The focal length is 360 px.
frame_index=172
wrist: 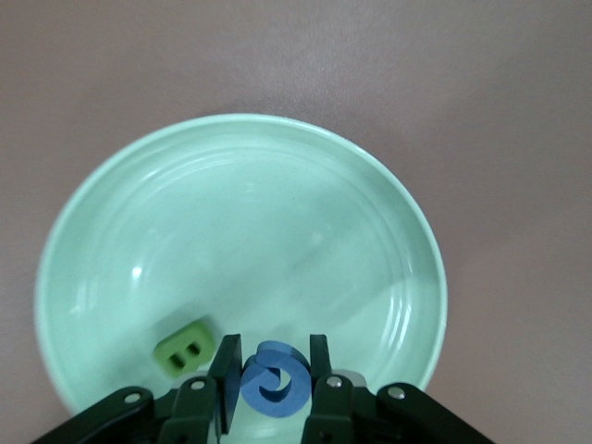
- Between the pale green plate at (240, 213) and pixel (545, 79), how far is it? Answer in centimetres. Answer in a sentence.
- Pixel (545, 79) and the pale green plate at (240, 213) sit about 17.5 centimeters from each other.
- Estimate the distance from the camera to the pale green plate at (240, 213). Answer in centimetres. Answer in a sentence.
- The z-distance from the camera to the pale green plate at (240, 213) is 18.7 centimeters.
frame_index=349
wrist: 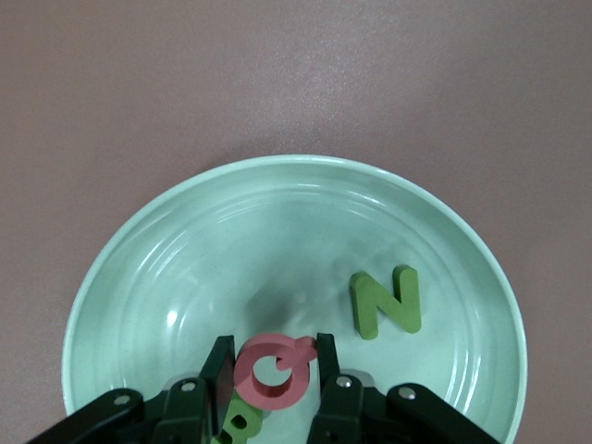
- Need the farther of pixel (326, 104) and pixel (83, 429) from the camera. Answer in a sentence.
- Comparing how far pixel (326, 104) and pixel (83, 429) are from the camera, the farther is pixel (326, 104).
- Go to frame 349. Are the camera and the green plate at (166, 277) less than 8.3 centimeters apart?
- no
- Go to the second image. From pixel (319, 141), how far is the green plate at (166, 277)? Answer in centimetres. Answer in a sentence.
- Taking depth into account, pixel (319, 141) and the green plate at (166, 277) are 9.4 centimeters apart.
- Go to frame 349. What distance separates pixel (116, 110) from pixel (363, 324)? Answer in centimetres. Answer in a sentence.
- The estimated distance from pixel (363, 324) to pixel (116, 110) is 14.8 centimeters.
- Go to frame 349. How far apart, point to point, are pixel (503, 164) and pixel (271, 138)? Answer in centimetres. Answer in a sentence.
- The distance separating pixel (503, 164) and pixel (271, 138) is roughly 10.8 centimeters.
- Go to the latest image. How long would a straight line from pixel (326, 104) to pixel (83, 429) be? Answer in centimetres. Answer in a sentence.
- Taking depth into account, pixel (326, 104) and pixel (83, 429) are 14.4 centimeters apart.
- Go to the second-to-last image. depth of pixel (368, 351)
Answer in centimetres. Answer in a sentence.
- Pixel (368, 351) appears at a camera distance of 20.4 centimeters.
